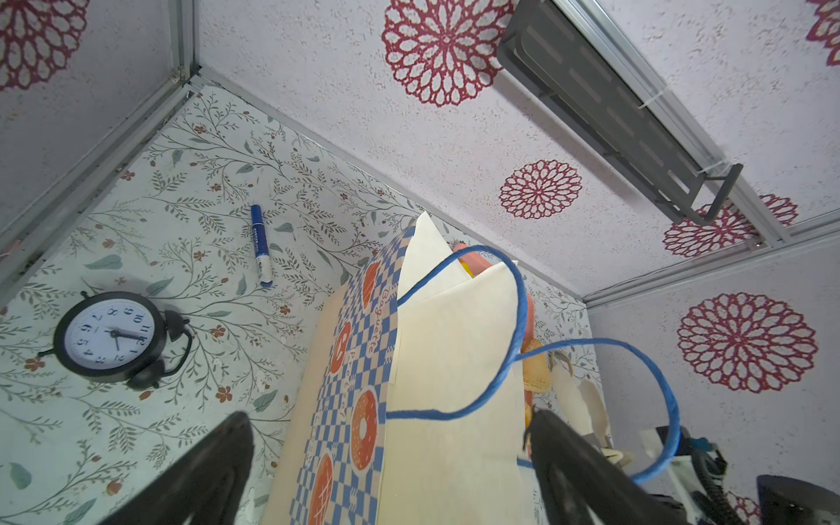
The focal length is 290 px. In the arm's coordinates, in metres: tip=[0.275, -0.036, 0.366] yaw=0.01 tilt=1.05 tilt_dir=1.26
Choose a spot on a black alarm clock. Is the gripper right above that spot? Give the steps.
Black alarm clock: at (109, 340)
Going straight down, the gripper lands at: (252, 431)
Gap right in the picture ≈ -0.163 m
Gap up in the picture ≈ 0.082 m
Picture right, in the arm's axes = (cos(yaw), sin(yaw)) = (cos(0.01), sin(0.01)) = (1.000, 0.010)
Picture up, in the arm's axes = (-sin(yaw), cos(yaw)) = (-0.010, 1.000)
Move = gap right × picture right + gap up × picture up = -0.163 × (1.000, 0.010) + 0.082 × (-0.010, 1.000) = (-0.164, 0.080) m
New position = tip + move = (0.275, -0.036) + (-0.164, 0.080) = (0.111, 0.044) m
Distance to move = √((-0.164)² + 0.080²) = 0.182 m
Lined up (within 0.02 m)? 0.182 ≥ 0.02, so no
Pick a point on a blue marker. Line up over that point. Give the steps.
Blue marker: at (260, 246)
Going straight down, the gripper lands at: (252, 431)
Gap right in the picture ≈ -0.039 m, after correcting for the viewing angle (in raw pixels, the point is right of the landing spot)
Gap up in the picture ≈ 0.232 m
Picture right, in the arm's axes = (cos(yaw), sin(yaw)) = (cos(0.01), sin(0.01)) = (1.000, 0.010)
Picture up, in the arm's axes = (-sin(yaw), cos(yaw)) = (-0.010, 1.000)
Move = gap right × picture right + gap up × picture up = -0.039 × (1.000, 0.010) + 0.232 × (-0.010, 1.000) = (-0.041, 0.232) m
New position = tip + move = (0.275, -0.036) + (-0.041, 0.232) = (0.234, 0.196) m
Distance to move = √((-0.041)² + 0.232²) = 0.236 m
Lined up before moving (within 0.02 m)? 0.236 ≥ 0.02, so no
